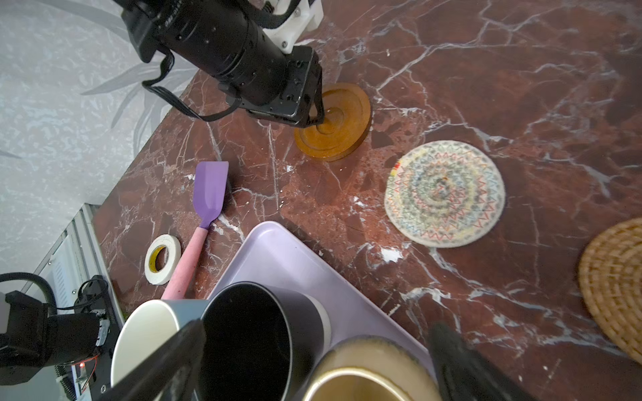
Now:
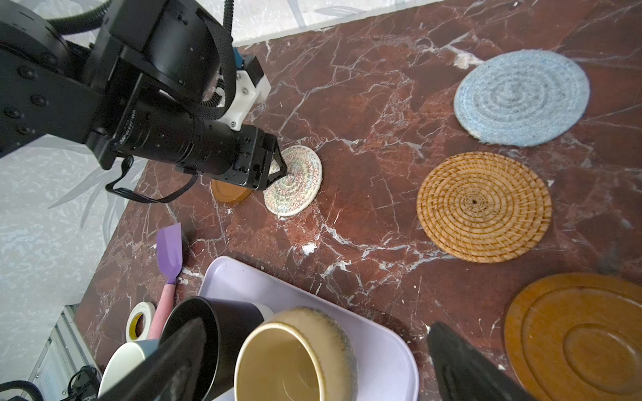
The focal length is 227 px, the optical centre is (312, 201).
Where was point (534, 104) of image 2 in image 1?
out of view
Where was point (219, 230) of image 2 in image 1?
[271, 187]
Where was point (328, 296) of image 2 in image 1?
[407, 325]
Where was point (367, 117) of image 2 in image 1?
[523, 108]
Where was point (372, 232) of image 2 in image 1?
[493, 269]
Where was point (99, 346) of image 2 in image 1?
[114, 260]
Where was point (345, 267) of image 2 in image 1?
[440, 299]
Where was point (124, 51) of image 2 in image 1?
out of view
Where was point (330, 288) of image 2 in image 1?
[411, 316]
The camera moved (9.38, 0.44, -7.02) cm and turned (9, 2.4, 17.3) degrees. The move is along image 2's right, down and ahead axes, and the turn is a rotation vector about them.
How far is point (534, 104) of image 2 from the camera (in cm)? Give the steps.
Match in image 1: out of view, so can't triangulate
Depth by eye ≈ 22.6 cm
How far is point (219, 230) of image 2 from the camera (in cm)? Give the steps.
Match in image 1: (271, 187)
Lens distortion: small
Corrected for the turn = (271, 187) rotated by (-9, -2.4, -17.3) degrees = (264, 237)
Disparity in x = 264 − 219 = 45 px
Pixels from centre = 264 − 312 = -48 px
Depth = (focal length × move right − pixels from centre × move ahead) ÷ disparity = (227 × 9.38 − (-48) × (-7.02)) ÷ 45 = (2129.26 − 336.96) ÷ 45 = 1792.3 ÷ 45 = 39.8 cm
